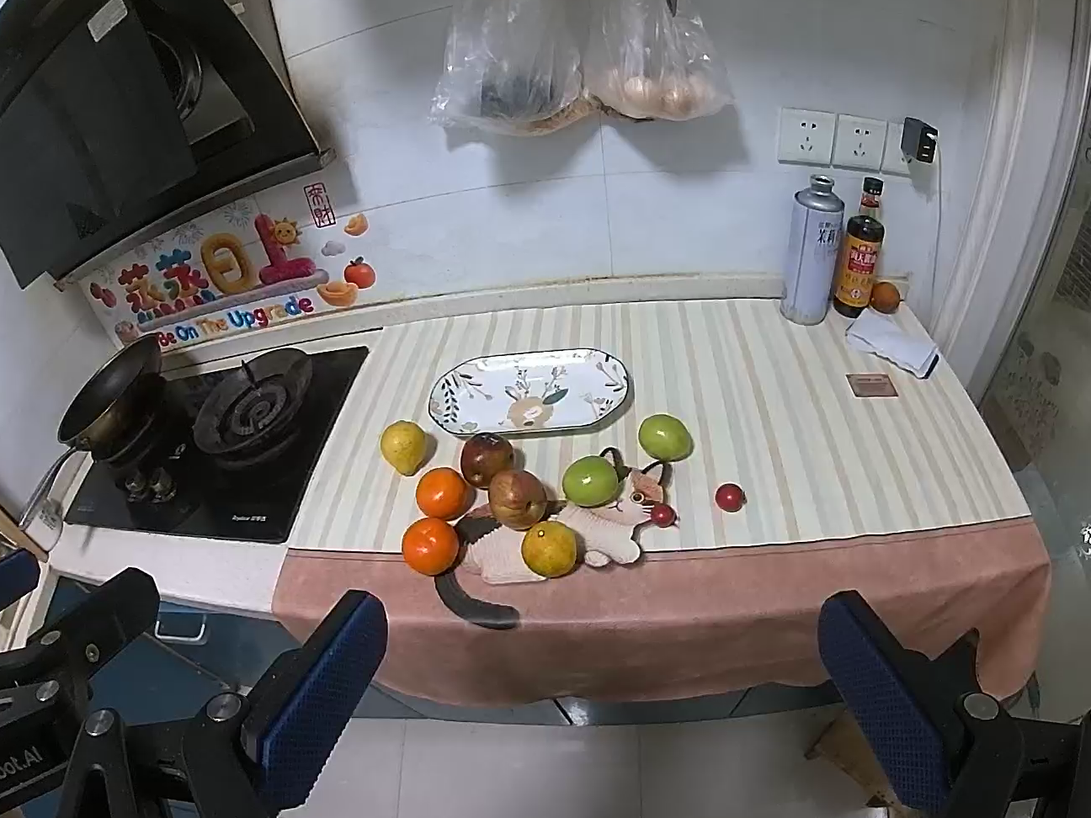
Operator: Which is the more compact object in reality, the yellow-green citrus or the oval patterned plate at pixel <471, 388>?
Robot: the yellow-green citrus
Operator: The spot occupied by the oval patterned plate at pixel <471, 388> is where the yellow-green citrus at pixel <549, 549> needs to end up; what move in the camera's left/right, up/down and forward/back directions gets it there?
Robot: left by 0.139 metres, up by 0.192 metres, forward by 0.232 metres
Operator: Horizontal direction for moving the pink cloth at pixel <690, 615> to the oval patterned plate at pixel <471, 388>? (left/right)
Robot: left
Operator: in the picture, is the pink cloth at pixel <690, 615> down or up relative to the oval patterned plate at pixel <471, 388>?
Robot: down
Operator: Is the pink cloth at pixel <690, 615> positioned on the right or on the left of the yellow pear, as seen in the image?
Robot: right
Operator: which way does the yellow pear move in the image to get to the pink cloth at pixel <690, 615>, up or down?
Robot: down
